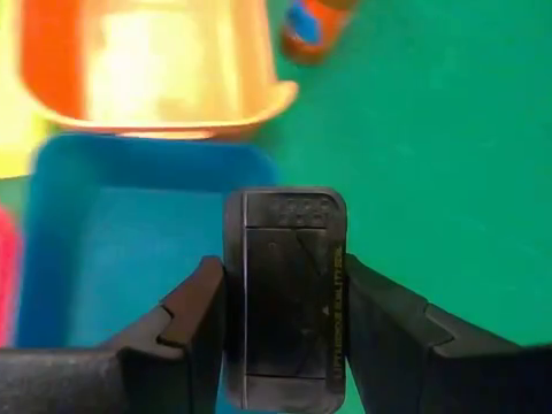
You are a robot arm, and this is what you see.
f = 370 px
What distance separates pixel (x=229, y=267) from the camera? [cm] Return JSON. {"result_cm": 9.2}
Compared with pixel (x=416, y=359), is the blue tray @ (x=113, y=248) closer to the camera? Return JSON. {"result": false}
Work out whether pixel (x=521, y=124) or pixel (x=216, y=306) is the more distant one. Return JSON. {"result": "pixel (x=521, y=124)"}
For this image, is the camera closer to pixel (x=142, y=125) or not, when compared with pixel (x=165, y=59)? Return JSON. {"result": true}
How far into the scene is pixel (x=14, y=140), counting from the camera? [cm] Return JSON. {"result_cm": 23.6}
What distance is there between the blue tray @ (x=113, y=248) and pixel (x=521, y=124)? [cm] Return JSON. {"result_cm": 37.7}
